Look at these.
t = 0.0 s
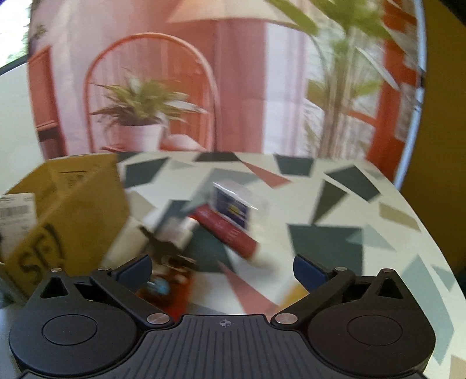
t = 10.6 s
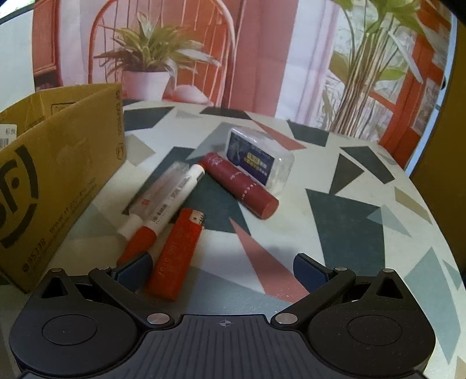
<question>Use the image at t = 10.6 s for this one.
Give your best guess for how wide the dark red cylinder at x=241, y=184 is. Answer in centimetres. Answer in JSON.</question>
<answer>{"value_cm": 2.5}</answer>
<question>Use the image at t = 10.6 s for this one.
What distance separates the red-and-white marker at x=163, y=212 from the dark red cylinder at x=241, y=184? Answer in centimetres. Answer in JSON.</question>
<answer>{"value_cm": 8.1}</answer>
